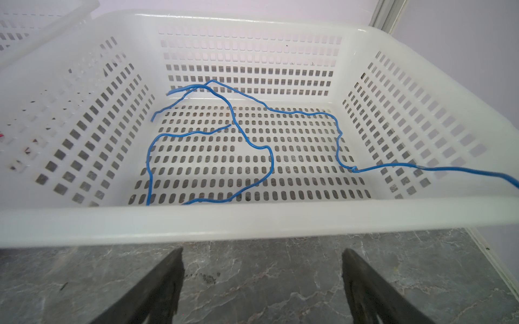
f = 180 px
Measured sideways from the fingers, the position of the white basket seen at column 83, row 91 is 155 millimetres left.
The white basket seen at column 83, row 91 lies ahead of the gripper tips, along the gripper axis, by 107 millimetres.
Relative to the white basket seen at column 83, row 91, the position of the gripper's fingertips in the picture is lower.
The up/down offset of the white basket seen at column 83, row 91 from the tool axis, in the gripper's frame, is 62 millimetres up.
